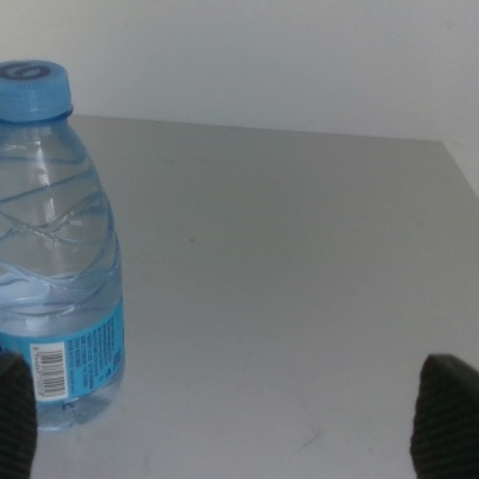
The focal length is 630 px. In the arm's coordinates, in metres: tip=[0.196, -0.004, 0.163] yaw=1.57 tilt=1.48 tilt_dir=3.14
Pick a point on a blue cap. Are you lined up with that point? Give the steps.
Blue cap: at (25, 92)
Spot straight below the gripper: below the image
Gap right in the image: about -0.065 m
Gap up in the image: about 0.119 m
Image right, in the arm's axes = (cos(yaw), sin(yaw)) = (cos(1.57), sin(1.57)) = (0.001, 1.000)
Image up, in the arm's axes = (-sin(yaw), cos(yaw)) = (-1.000, 0.001)
Move = gap right * image right + gap up * image up = -0.065 * (0.001, 1.000) + 0.119 * (-1.000, 0.001) = (-0.119, -0.065) m
Goal = tip + move = (0.196, -0.004) + (-0.119, -0.065) = (0.077, -0.069) m
Distance to move = sqrt((-0.119)^2 + (-0.065)^2) = 0.136 m
Lined up (within 0.02 m)? 0.136 >= 0.02, so no
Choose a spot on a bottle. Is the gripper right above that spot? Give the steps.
Bottle: at (42, 250)
Spot straight below the gripper: below the image
Gap right in the image: about -0.065 m
Gap up in the image: about 0.121 m
Image right, in the arm's axes = (cos(yaw), sin(yaw)) = (cos(1.57), sin(1.57)) = (0.001, 1.000)
Image up, in the arm's axes = (-sin(yaw), cos(yaw)) = (-1.000, 0.001)
Move = gap right * image right + gap up * image up = -0.065 * (0.001, 1.000) + 0.121 * (-1.000, 0.001) = (-0.121, -0.065) m
Goal = tip + move = (0.196, -0.004) + (-0.121, -0.065) = (0.075, -0.069) m
Distance to move = sqrt((-0.121)^2 + (-0.065)^2) = 0.137 m
Lined up (within 0.02 m)? 0.137 >= 0.02, so no
